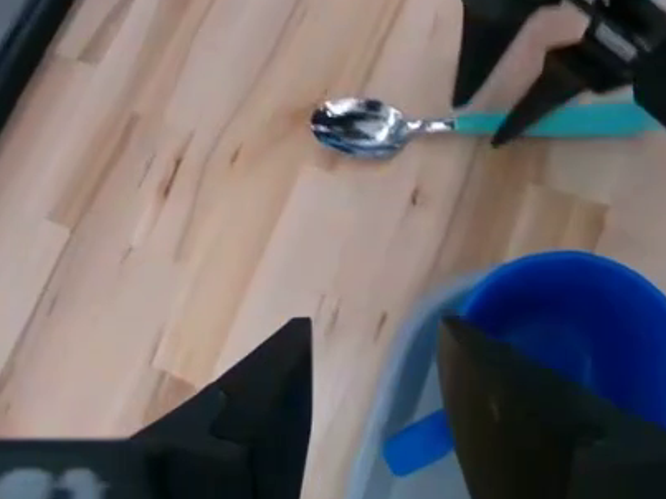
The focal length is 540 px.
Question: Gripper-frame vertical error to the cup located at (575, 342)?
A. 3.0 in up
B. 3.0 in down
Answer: B

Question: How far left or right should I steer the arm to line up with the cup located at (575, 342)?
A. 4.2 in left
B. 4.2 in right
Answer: B

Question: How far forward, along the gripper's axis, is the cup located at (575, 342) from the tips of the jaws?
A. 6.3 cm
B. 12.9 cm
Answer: B

